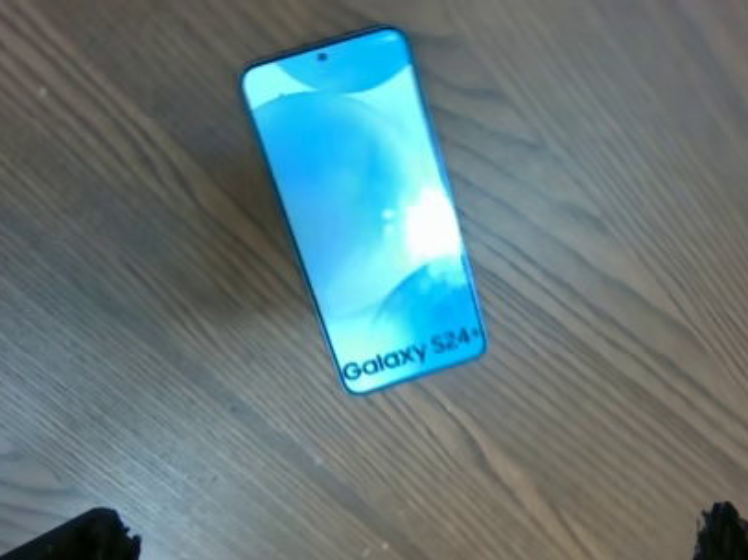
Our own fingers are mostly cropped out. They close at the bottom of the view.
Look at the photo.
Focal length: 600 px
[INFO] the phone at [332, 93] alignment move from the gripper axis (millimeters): left by 38, then up by 52
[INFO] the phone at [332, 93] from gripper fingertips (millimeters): 215
